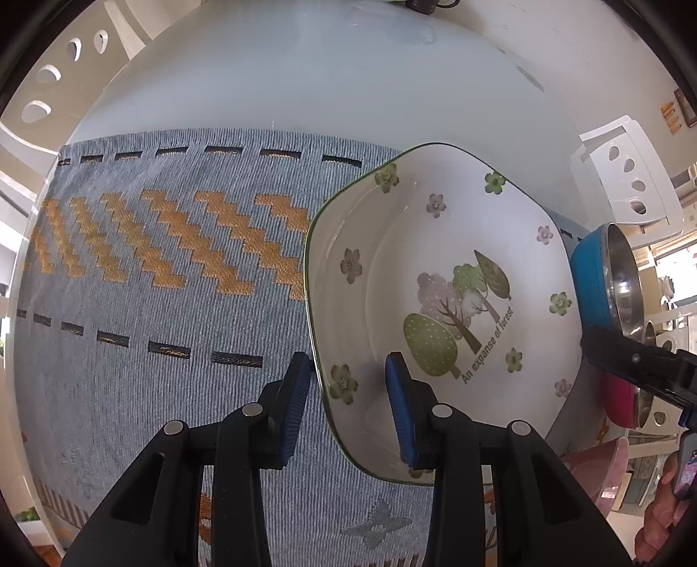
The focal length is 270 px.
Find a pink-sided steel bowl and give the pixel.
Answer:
(623, 401)

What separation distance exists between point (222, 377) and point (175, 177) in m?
0.122

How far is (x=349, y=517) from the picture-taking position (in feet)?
0.365

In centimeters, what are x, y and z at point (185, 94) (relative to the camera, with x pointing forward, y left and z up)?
(14.7, 13.2, 16.2)

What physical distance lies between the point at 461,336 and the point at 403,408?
76mm

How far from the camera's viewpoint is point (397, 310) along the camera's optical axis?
0.439 feet

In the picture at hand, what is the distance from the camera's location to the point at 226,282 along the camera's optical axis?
127 millimetres

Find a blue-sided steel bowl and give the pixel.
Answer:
[609,279]

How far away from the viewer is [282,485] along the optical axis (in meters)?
0.109

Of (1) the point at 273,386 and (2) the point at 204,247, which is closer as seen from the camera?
(1) the point at 273,386

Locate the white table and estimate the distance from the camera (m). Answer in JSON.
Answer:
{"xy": [305, 74], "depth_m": 0.174}

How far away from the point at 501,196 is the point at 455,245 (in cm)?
5.0

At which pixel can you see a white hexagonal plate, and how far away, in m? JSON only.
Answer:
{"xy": [439, 305], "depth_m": 0.141}

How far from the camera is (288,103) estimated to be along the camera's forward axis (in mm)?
162

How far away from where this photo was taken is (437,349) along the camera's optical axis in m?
0.135

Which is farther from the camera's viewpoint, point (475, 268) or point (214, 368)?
point (475, 268)

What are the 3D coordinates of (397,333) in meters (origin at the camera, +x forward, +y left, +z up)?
(0.132, -0.026, -0.021)

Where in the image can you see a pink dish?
[597, 471]

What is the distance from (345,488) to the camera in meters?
0.116

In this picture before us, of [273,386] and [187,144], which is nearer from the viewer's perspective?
[273,386]

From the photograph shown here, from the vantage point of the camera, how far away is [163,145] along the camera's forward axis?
0.133 m

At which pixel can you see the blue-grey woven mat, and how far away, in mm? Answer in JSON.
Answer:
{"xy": [174, 269], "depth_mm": 122}

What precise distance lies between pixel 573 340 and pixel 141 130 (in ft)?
1.158
